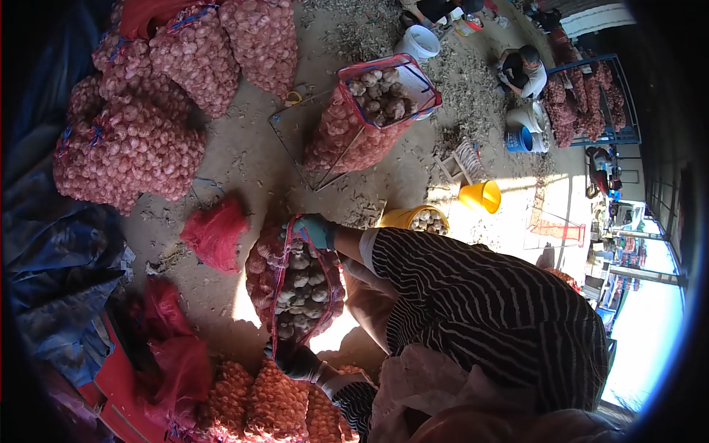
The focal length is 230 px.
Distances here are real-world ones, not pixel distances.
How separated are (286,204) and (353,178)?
402 mm

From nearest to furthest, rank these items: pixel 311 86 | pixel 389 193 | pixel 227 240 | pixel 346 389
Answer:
pixel 346 389
pixel 227 240
pixel 311 86
pixel 389 193

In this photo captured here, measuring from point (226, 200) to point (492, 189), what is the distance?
1609 mm

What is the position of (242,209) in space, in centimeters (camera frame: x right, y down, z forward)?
(-54.1, -4.9, 105.4)

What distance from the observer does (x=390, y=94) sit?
2.395 ft

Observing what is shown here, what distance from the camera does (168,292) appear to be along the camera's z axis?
0.874 meters

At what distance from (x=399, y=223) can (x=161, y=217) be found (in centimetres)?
125.9

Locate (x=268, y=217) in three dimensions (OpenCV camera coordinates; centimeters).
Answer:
(-40.1, -1.0, 106.2)

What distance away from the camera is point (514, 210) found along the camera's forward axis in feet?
6.034

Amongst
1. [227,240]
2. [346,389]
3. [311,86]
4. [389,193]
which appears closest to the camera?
[346,389]

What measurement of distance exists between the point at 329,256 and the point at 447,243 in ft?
1.244

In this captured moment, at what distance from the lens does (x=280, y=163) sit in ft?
3.660

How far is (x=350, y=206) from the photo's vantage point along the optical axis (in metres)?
1.271

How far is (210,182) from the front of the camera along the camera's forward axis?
0.993 meters

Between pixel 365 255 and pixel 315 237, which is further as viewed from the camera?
pixel 315 237

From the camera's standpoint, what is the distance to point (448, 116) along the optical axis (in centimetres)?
144.0

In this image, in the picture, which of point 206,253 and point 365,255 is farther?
point 206,253

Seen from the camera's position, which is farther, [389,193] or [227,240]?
[389,193]

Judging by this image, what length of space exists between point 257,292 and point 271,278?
0.254 ft

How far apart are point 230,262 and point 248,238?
15.5 centimetres

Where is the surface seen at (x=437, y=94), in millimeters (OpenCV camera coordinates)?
(288, -411, 629)

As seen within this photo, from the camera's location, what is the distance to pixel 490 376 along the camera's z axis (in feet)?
0.380

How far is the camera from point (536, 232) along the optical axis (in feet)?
6.603
